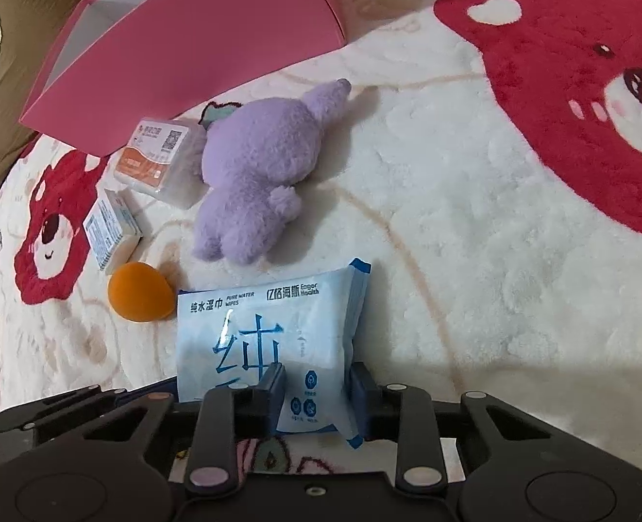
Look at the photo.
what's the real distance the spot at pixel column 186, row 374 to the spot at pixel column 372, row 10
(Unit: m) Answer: 0.273 m
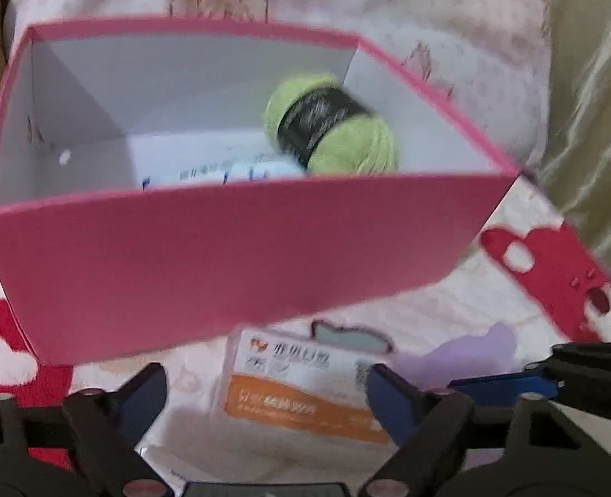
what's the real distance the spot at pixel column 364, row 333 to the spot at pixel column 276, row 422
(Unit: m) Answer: 0.099 m
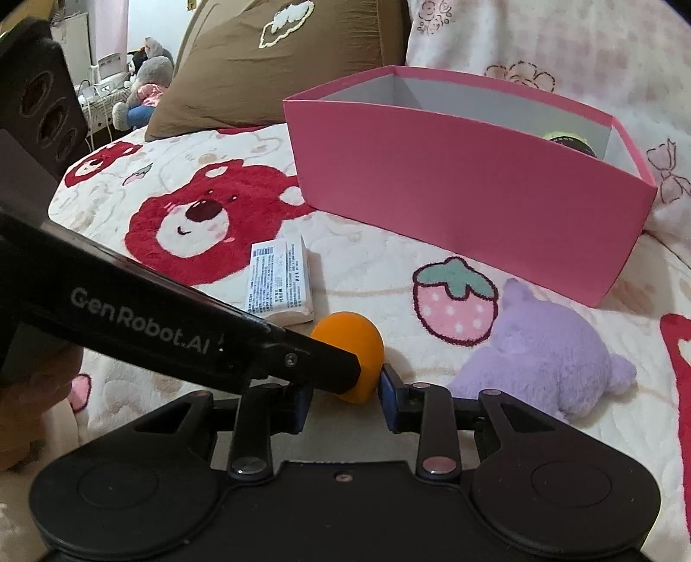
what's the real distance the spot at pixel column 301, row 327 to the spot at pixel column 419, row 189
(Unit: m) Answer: 0.129 m
